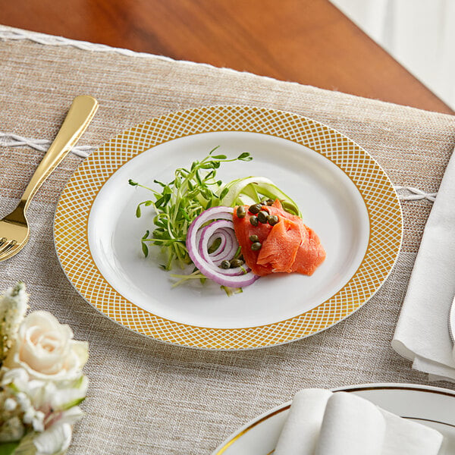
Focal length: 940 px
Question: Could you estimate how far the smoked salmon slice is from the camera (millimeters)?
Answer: The depth is 558 mm.

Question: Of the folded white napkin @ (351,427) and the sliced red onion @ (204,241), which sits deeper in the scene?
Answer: The sliced red onion lies farther out.

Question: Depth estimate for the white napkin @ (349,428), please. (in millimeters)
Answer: It's 443 mm away.

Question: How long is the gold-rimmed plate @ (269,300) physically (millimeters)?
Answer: I'd guess 218 mm.

